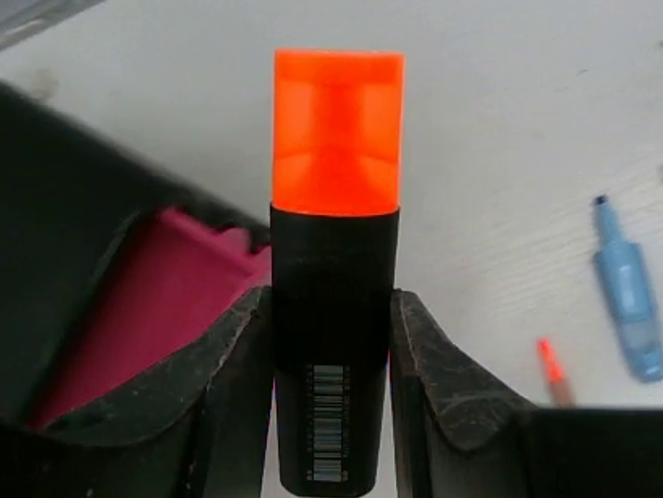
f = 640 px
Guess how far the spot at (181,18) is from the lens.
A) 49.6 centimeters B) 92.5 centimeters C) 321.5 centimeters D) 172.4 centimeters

A

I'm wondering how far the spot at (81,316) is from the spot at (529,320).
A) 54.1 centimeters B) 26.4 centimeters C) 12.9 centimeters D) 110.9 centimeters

B

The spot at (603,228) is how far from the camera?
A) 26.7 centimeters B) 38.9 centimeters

B

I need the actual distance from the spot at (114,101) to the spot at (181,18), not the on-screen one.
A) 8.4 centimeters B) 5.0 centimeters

A

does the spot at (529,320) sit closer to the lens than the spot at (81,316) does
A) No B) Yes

A

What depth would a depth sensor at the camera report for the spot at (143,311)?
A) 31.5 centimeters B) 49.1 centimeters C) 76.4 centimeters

A

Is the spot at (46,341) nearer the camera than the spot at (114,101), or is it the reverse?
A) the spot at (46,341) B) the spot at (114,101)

A

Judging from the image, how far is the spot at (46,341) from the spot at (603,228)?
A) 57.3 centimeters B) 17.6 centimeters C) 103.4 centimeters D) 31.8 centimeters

D

